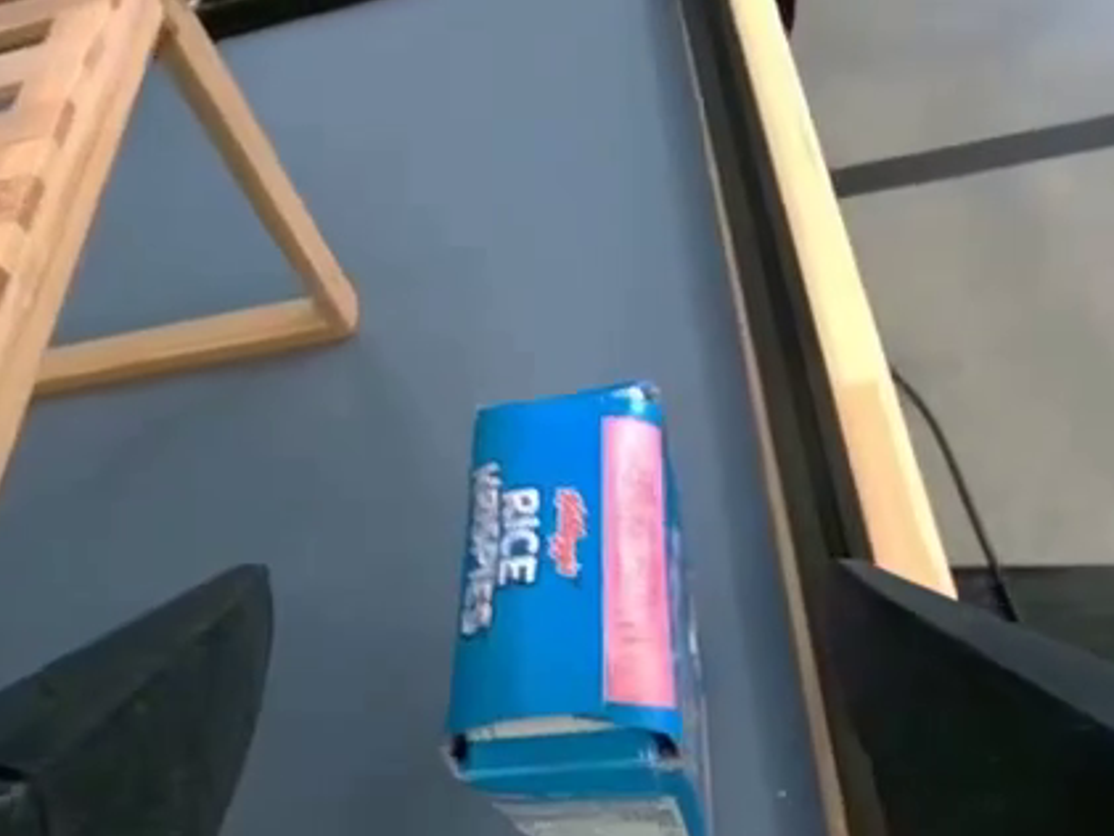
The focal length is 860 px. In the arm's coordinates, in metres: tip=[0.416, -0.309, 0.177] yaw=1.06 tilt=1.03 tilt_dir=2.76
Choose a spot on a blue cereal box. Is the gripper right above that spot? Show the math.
Blue cereal box: pixel (578, 683)
Spot straight below the gripper: (598, 707)
Gap right in the picture ~ -0.003 m
Gap up in the picture ~ 0.004 m
Picture right, in the arm's axes = (cos(yaw), sin(yaw)) = (cos(1.06), sin(1.06)) = (0.489, 0.872)
Picture up, in the arm's axes = (-sin(yaw), cos(yaw)) = (-0.872, 0.489)
Move = gap right * picture right + gap up * picture up = -0.003 * (0.489, 0.872) + 0.004 * (-0.872, 0.489) = (-0.005, -0.001) m
Target = tip + move = (0.416, -0.309) + (-0.005, -0.001) = (0.411, -0.310) m
Distance to move = sqrt((-0.005)**2 + (-0.001)**2) = 0.005 m
Lined up (within 0.02 m)? 0.005 < 0.02, so yes
